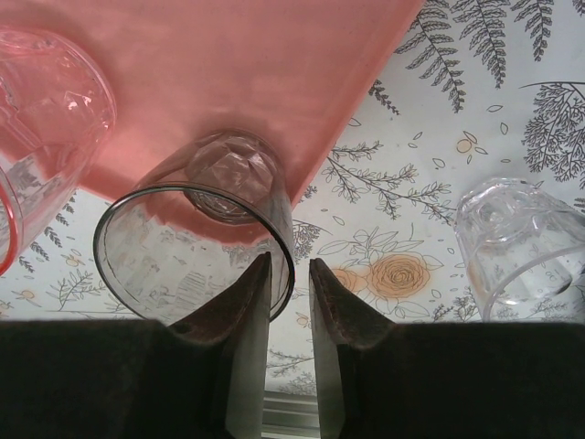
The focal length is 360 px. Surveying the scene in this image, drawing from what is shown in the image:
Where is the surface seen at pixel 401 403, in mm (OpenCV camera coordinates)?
(13, 22, 43)

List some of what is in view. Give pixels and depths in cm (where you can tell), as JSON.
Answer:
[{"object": "tray", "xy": [229, 64], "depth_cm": 16.3}, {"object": "smoky glass", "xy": [196, 238]}, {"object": "clear glass", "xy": [521, 238]}]

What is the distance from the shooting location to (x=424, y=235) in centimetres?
21.4

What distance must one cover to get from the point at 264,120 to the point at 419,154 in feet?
0.266

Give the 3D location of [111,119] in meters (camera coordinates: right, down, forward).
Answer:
(-0.092, -0.050, 0.180)

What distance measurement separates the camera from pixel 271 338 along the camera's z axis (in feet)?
0.901

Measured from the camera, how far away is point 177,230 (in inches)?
6.97

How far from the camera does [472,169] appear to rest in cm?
18.9

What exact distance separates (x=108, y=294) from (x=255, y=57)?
19.9cm

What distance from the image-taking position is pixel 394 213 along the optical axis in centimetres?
20.7

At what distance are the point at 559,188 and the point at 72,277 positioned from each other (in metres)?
0.310

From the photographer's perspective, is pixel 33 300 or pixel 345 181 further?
pixel 33 300

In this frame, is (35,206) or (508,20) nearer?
(35,206)

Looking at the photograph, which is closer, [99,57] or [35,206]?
[35,206]

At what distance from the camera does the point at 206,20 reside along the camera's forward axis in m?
0.154

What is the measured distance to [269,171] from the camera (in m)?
0.170

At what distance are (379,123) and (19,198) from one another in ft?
0.490

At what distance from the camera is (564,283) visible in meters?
0.228
